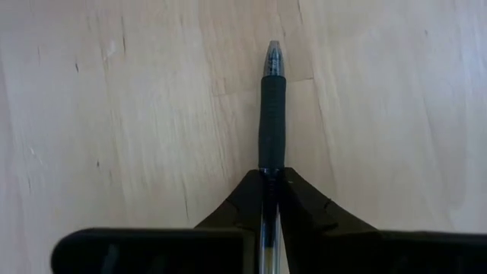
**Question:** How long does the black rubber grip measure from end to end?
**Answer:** 3.2 cm.

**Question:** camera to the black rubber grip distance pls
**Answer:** 8.6 cm.

